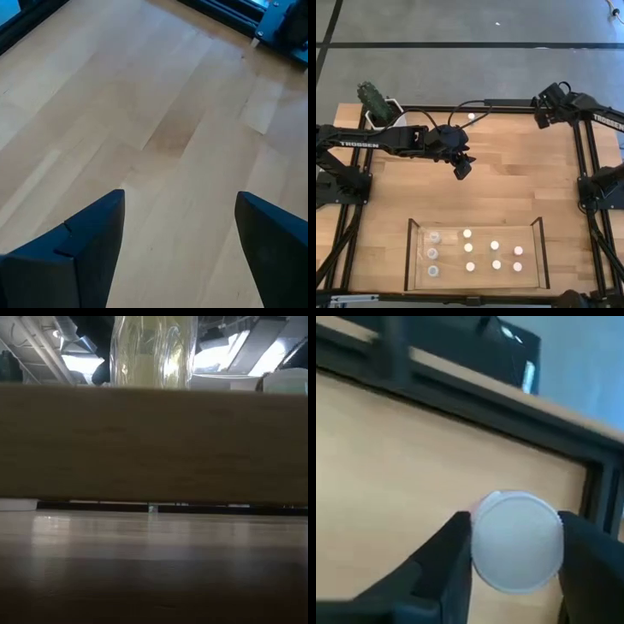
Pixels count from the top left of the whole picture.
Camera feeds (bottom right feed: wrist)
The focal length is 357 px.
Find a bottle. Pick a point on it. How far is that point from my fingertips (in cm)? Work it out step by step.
Where the fingertips would meet: pixel (509, 536), depth ~ 10.9 cm
Bottle: pixel (515, 543), depth ~ 9.2 cm
Forward = object depth - fingertip depth = 9.2 - 10.9 = -1.7 cm
Right of the fingertips ~ 0.0 cm
Down from the fingertips ~ -0.1 cm
Total distance = sqrt(forward**2 + right**2 + down**2) = sqrt((-1.7)**2 + 0.0**2 + (-0.1)**2) = 1.7 cm
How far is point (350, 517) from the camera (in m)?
0.20
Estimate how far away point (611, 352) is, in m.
1.17
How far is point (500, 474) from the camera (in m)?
0.24
